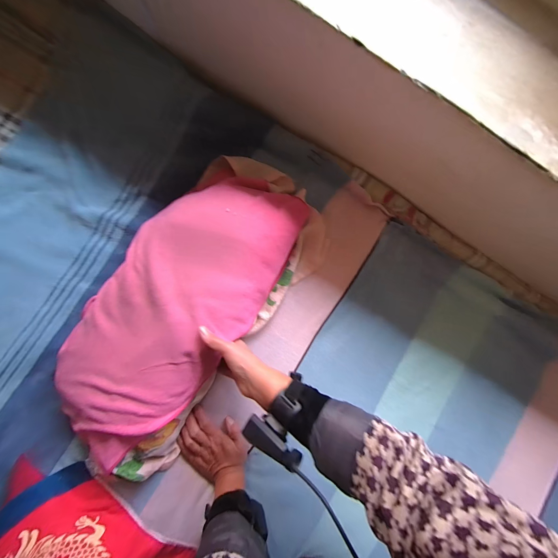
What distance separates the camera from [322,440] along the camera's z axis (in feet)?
1.034

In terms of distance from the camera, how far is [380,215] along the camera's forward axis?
52.1cm

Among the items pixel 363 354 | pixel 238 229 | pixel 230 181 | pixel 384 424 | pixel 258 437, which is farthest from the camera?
pixel 363 354

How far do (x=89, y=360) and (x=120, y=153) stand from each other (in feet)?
1.260

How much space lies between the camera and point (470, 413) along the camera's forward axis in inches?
21.49

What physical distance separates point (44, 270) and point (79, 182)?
0.594ft

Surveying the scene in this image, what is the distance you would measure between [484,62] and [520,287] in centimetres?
45.1

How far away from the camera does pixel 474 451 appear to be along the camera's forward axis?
54.1cm

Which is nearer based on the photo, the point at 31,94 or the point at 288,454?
the point at 288,454

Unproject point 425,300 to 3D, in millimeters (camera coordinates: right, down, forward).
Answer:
(309, 46, 540)

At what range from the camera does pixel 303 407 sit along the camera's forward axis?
336 mm

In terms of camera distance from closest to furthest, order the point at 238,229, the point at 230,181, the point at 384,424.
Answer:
the point at 384,424 → the point at 238,229 → the point at 230,181

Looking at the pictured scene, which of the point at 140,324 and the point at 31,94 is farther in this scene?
the point at 31,94

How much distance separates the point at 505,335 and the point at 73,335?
863 millimetres

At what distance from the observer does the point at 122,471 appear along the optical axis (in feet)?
1.397

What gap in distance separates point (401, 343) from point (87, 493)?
63.7cm

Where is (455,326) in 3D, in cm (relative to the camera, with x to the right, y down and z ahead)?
(37.5, 10.2, 54.6)

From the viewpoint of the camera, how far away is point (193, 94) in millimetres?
475

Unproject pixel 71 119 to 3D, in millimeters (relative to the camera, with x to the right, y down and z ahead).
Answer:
(-405, -312, 500)

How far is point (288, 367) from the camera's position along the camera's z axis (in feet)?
1.690

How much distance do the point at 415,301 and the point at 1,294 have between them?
31.27 inches

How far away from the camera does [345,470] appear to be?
0.960 feet

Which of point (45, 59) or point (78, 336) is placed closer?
point (78, 336)
